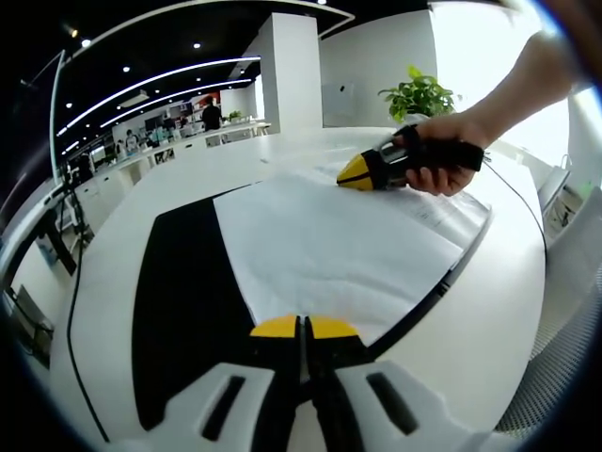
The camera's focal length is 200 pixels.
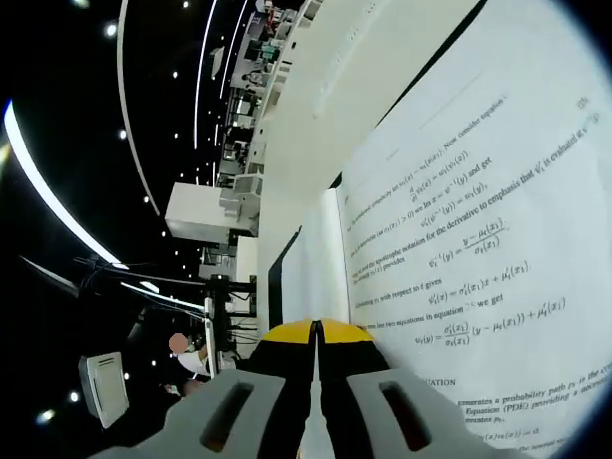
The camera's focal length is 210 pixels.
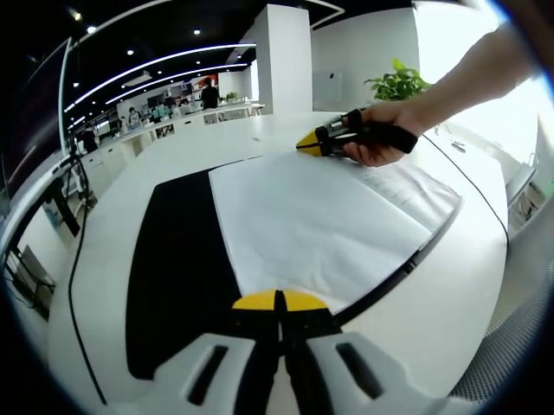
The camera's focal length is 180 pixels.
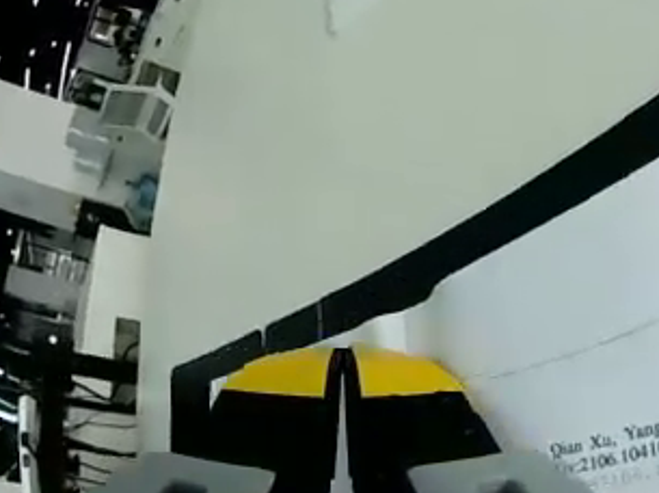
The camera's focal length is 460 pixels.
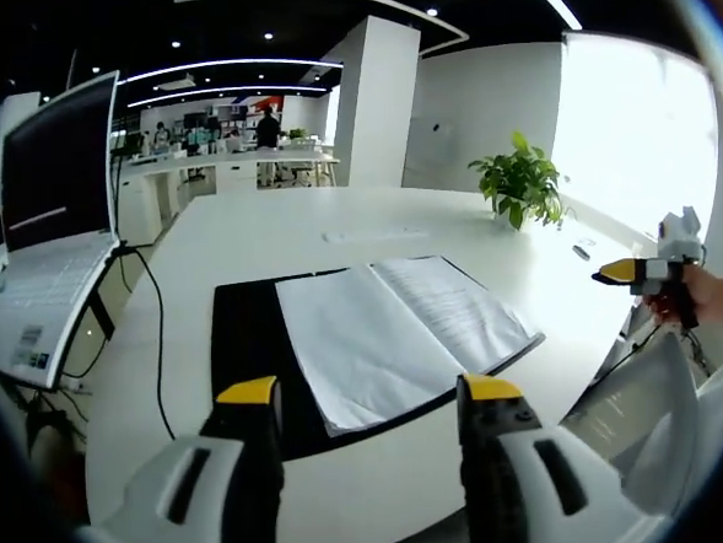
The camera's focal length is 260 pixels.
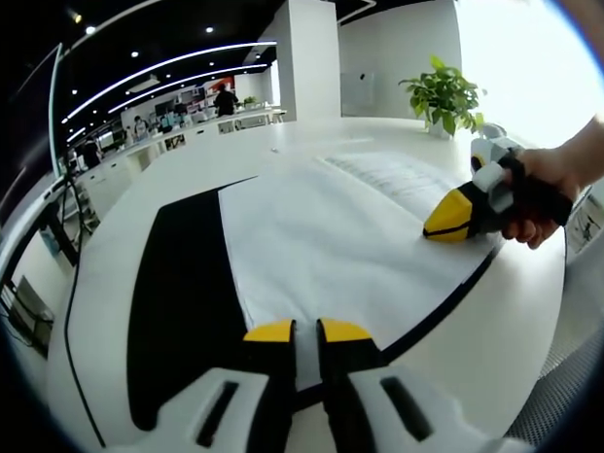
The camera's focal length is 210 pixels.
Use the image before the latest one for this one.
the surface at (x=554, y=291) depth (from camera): 49.4 centimetres.
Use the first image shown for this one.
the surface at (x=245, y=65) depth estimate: 445.6 centimetres.
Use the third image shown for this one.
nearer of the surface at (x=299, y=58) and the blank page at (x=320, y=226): The blank page at (x=320, y=226).
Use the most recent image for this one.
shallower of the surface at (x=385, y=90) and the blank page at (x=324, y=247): The blank page at (x=324, y=247).
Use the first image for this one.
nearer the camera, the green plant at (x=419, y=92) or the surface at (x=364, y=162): The surface at (x=364, y=162).
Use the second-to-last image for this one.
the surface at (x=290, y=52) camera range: 359.7 centimetres.
